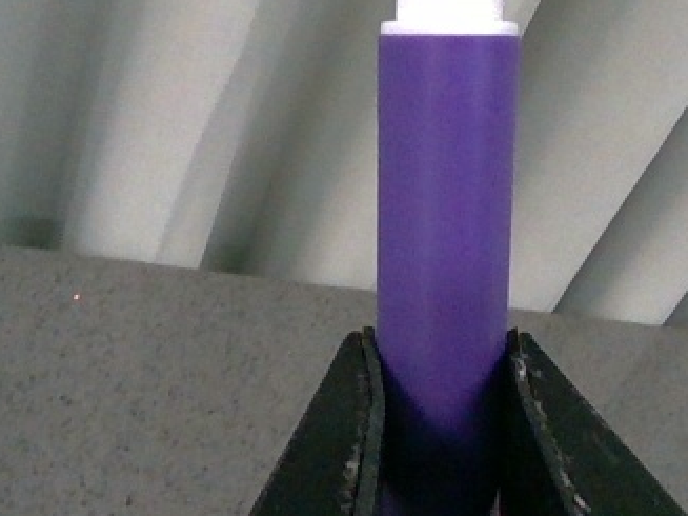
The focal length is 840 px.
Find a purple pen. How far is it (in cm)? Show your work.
Location: (451, 45)
Edges: (376, 329), (505, 330)
Span in the image = √((505 - 376)² + (330 - 329)²) = 129 px
Actual span ≈ 1.4 cm
Distance from the camera = focal length × actual span / span in the image = 840 × 1.4 / 129 = 9.1 cm
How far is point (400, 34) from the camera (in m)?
0.09
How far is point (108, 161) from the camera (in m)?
0.44
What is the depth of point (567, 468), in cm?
7.4
